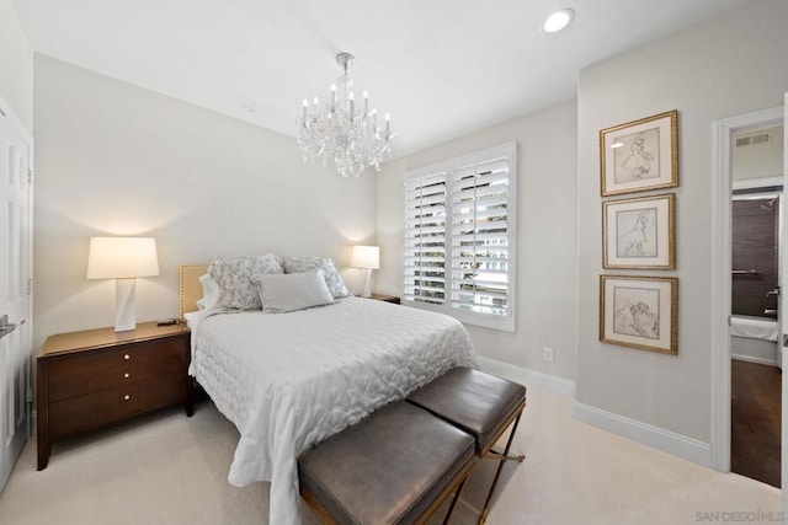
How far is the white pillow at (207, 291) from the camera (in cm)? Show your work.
Endpoints: (207, 272), (203, 309)
True size ≈ 33.2 cm
Apparent size = √((207 − 203)² + (309 − 272)²) = 37 px
Focal length ≈ 300 px
Distance from the camera = focal length × true size / apparent size = 300 × 33.2 / 37 = 269.2 cm
